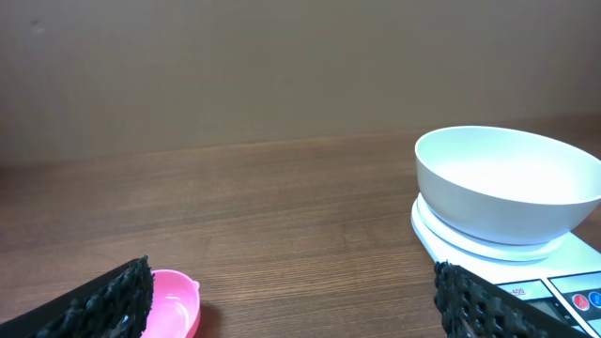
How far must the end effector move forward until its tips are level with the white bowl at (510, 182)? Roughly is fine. approximately 0.25 metres
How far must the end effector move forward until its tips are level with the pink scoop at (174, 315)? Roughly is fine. approximately 0.12 metres
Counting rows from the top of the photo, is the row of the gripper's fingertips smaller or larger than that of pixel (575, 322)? smaller
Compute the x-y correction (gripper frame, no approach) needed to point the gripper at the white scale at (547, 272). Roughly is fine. right: 0.23 metres, down: 0.13 metres
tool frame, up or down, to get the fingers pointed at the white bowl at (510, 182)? down
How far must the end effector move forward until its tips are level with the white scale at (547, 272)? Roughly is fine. approximately 0.14 metres
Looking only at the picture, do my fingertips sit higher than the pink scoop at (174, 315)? yes
